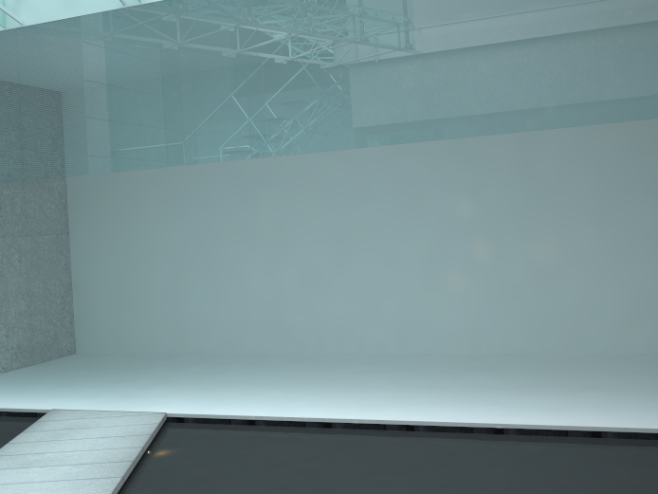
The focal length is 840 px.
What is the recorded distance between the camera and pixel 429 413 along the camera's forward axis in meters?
5.00

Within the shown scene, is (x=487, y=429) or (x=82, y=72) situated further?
(x=82, y=72)

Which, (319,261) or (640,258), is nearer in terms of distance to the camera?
(640,258)

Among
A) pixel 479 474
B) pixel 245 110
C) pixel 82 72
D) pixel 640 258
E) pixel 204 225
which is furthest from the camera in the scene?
pixel 204 225

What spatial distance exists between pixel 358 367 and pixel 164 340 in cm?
226

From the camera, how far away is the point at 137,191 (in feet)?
26.5

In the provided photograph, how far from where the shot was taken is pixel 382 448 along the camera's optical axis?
452cm

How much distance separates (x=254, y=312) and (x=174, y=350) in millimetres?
928

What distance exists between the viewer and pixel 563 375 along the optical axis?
5899 millimetres

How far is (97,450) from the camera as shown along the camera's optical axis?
456 centimetres

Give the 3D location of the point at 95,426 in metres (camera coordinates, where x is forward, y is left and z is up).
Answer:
(5.14, 1.43, -1.09)

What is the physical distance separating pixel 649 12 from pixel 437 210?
2.99 metres

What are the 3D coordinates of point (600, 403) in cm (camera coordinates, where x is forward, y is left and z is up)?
(503, -158, -91)

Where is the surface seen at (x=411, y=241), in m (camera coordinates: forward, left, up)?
(7.17, -0.69, 0.05)

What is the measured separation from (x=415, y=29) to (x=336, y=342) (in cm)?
344

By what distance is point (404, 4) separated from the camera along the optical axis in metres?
4.75

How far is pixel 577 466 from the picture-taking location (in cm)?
404

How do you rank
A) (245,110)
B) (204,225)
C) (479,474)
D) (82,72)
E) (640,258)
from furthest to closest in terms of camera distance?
1. (204,225)
2. (640,258)
3. (82,72)
4. (245,110)
5. (479,474)

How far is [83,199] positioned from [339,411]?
4.27 metres

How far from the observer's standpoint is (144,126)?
5.38 meters

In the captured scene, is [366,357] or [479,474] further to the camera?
[366,357]

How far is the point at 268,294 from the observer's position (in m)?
7.65

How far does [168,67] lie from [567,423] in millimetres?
3180
